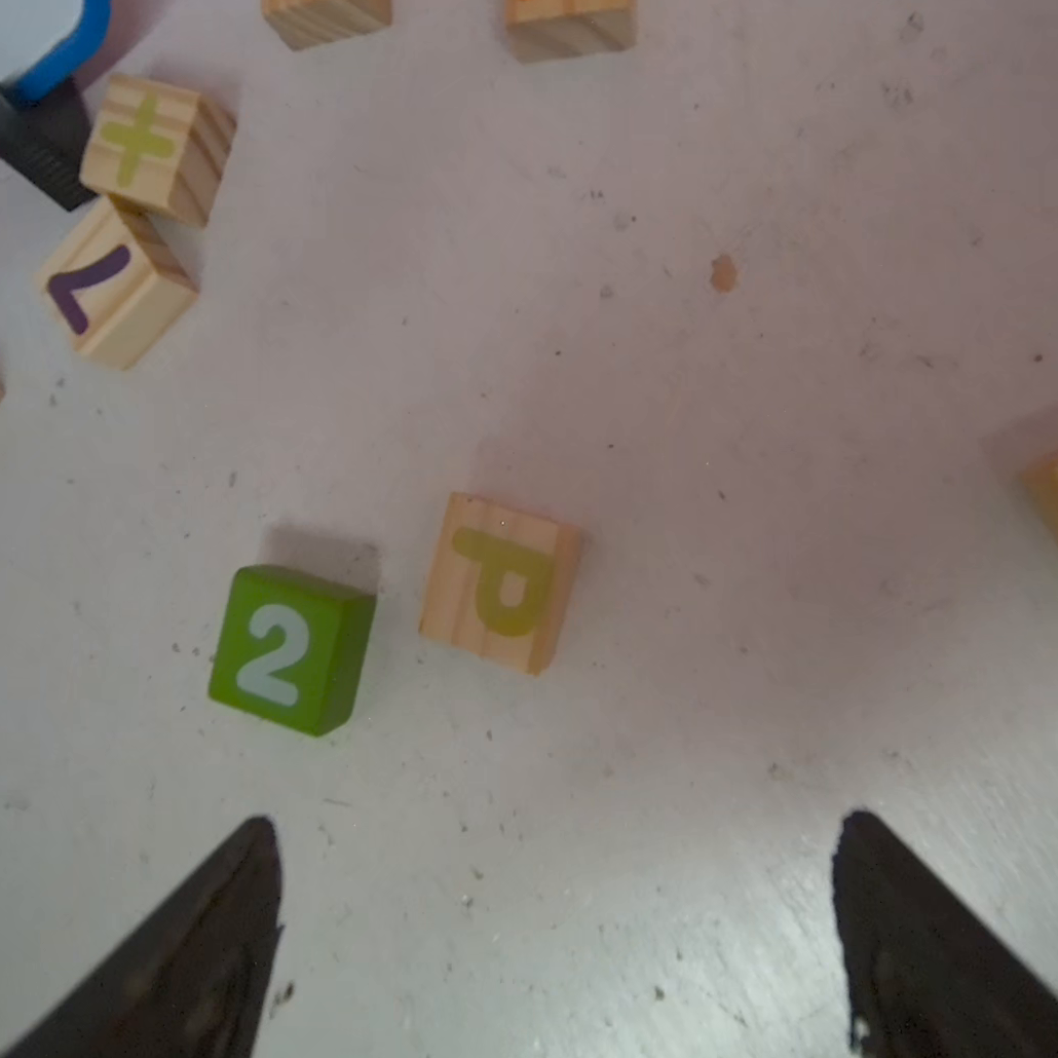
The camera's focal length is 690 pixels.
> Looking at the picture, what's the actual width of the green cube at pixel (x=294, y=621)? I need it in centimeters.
approx. 3.4 cm
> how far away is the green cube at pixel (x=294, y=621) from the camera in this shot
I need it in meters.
approx. 0.161 m
